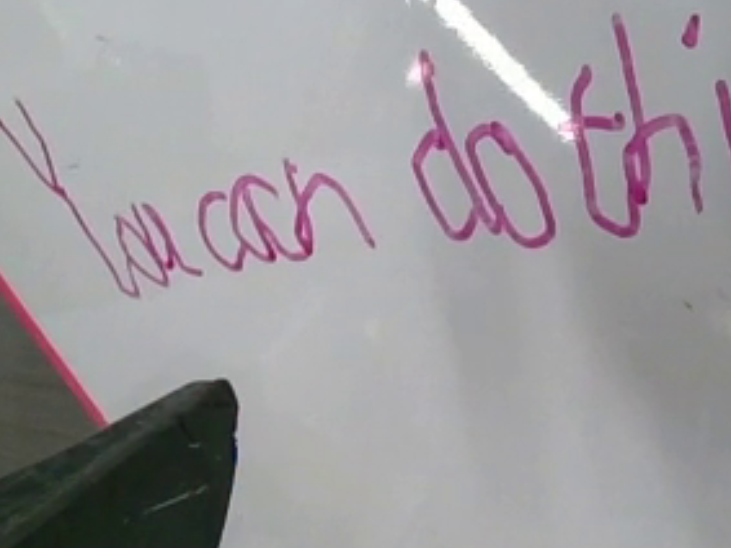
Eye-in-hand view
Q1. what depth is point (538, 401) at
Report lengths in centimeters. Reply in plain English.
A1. Point (538, 401) appears at a camera distance of 24.3 centimeters.

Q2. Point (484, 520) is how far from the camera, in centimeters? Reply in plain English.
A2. The z-distance from the camera to point (484, 520) is 28.4 centimeters.

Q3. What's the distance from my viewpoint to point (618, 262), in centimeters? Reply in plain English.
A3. The estimated depth of point (618, 262) from the camera is 20.2 centimeters.

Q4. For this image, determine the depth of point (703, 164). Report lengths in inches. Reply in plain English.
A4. Looking through the camera, point (703, 164) is about 6.9 inches away.

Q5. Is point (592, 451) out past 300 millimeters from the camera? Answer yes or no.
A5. No.

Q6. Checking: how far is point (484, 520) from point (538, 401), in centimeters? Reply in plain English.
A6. Measured in 3D, the distance from point (484, 520) to point (538, 401) is 5.8 centimeters.

